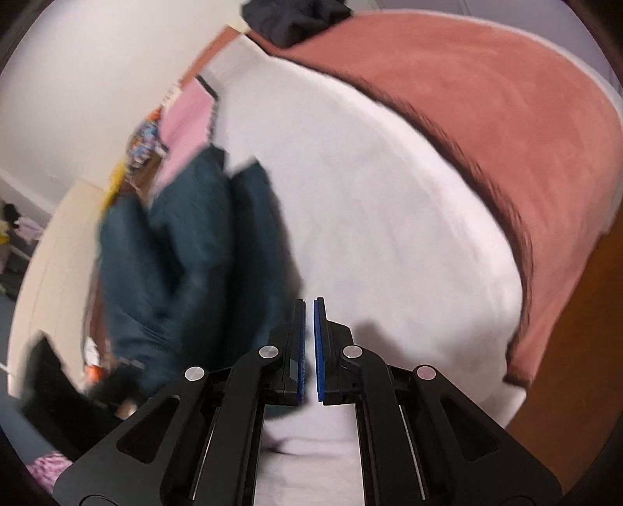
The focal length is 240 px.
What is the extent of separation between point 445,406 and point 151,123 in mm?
1654

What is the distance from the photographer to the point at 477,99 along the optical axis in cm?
17.3

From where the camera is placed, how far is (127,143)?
48.38 inches

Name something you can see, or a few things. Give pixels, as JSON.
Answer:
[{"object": "white blanket", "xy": [370, 218]}, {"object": "jacket", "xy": [183, 241]}]

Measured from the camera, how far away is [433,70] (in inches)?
8.92

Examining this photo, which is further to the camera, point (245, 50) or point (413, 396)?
point (245, 50)

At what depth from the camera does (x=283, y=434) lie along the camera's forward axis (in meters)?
0.157

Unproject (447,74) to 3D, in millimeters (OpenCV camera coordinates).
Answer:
(180, -229, 210)

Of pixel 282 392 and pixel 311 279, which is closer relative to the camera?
pixel 282 392

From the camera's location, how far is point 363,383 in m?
0.064

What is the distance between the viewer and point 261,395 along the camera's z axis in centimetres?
6.4

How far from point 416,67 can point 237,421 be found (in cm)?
41.2

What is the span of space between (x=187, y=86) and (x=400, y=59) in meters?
1.300

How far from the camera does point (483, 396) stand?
9.8 centimetres

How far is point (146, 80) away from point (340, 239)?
1699mm

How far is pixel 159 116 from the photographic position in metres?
1.090

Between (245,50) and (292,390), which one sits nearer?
(292,390)

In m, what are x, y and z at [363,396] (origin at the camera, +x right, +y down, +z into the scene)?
(0.016, 0.043, 0.060)
